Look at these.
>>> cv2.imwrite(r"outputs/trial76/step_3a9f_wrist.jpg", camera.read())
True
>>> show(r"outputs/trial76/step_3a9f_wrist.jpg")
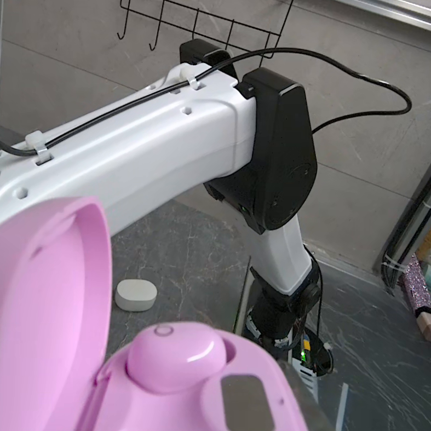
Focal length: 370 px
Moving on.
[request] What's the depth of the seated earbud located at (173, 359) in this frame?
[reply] That's 0.075 m.
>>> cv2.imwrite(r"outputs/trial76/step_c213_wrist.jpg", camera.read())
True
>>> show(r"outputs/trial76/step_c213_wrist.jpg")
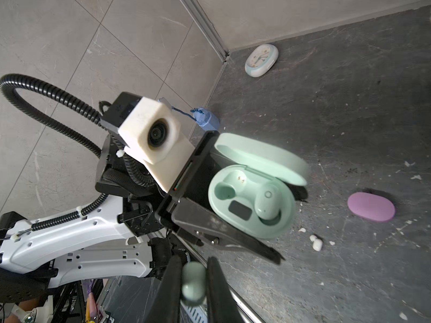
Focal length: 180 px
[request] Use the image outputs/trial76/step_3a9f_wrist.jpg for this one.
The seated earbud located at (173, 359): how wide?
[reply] About 0.014 m across.
